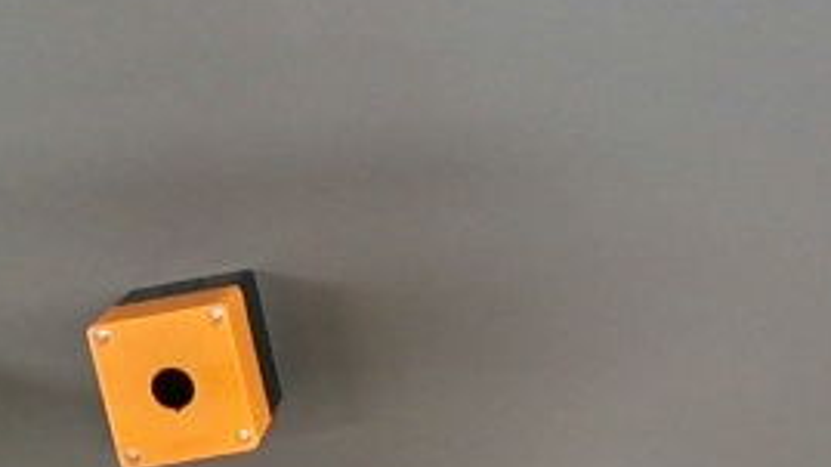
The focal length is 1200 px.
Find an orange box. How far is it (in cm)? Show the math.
Position in the image: (186, 369)
Edge pixels: (102, 388), (269, 355)
Span in pixels = √((269 − 102)² + (388 − 355)²) = 170 px
Actual span ≈ 8.3 cm
Distance from the camera = focal length × actual span / span in pixels = 1200 × 8.3 / 170 = 58.6 cm
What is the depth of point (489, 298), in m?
0.655
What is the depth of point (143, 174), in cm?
64.8
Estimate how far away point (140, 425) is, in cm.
60.1
